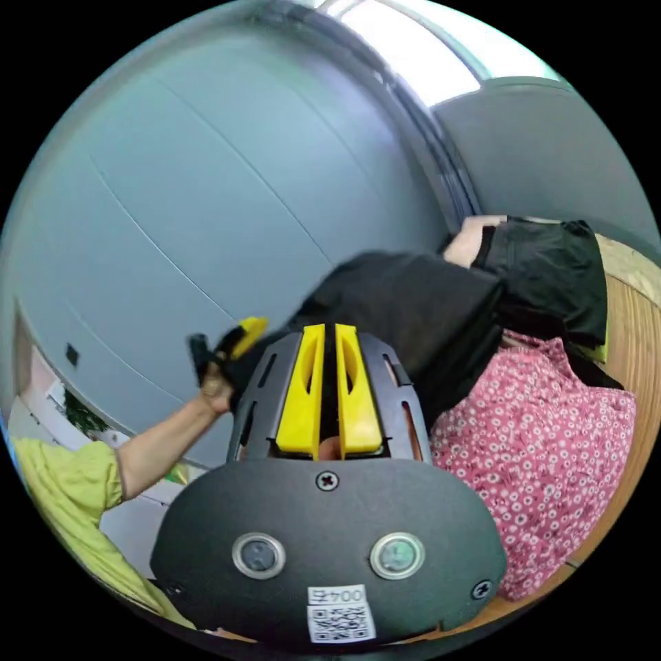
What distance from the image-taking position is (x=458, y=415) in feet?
0.800

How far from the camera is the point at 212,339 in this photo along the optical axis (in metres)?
0.803
